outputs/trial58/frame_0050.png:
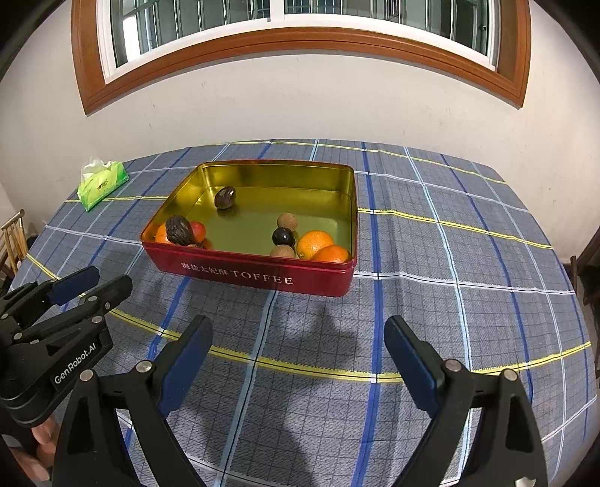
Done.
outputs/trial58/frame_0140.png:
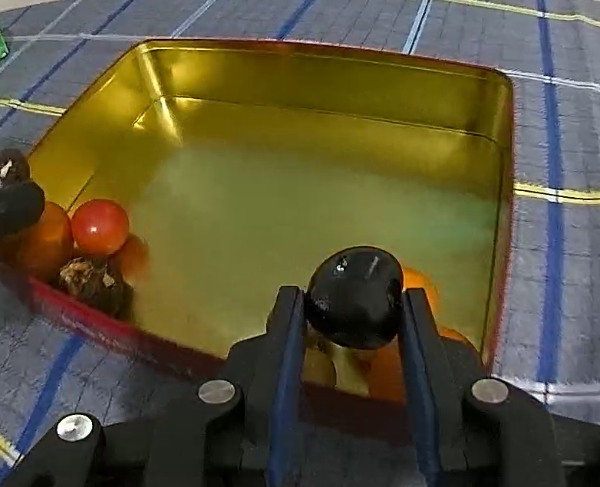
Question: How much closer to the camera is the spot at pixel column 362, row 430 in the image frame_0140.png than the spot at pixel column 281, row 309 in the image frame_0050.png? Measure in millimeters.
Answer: 50 mm.

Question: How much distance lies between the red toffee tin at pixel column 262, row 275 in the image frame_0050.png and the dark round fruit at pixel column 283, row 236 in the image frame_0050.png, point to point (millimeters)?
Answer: 54 mm.

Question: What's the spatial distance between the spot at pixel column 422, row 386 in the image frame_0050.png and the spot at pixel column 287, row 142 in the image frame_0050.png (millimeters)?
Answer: 511 mm.

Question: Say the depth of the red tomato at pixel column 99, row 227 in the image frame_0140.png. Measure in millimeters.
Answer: 220 mm.

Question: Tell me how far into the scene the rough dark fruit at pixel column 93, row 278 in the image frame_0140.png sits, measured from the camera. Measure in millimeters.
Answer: 204 mm.

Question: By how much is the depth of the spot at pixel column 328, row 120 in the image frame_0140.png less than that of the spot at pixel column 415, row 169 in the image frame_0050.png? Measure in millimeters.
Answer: 119 mm.

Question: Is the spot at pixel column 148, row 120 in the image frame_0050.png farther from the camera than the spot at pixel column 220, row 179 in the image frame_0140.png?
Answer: Yes.

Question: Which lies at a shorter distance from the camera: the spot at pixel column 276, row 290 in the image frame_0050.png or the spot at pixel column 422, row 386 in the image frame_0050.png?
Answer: The spot at pixel column 422, row 386 in the image frame_0050.png.

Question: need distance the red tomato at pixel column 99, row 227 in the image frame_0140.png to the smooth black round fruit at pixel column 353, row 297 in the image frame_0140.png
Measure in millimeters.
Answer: 157 mm.

